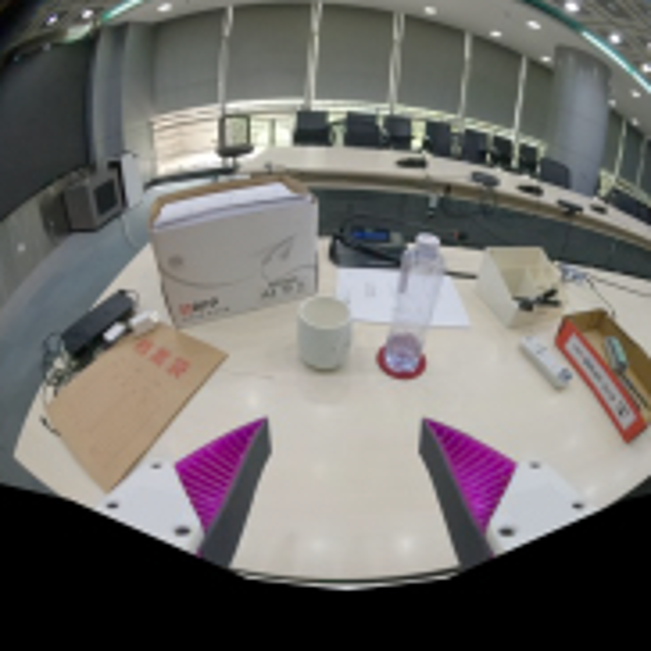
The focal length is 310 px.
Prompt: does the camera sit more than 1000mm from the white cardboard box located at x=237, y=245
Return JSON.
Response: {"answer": false}

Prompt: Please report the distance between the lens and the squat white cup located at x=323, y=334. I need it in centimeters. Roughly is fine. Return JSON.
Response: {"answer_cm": 47}

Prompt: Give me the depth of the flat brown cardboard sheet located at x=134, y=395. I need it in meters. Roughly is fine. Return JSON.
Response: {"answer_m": 0.46}

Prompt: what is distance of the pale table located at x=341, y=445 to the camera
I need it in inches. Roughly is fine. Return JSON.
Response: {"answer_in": 17}

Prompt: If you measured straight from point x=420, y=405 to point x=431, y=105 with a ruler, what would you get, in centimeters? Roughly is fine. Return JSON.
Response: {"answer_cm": 570}

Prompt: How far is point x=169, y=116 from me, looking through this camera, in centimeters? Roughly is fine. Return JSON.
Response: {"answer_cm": 376}

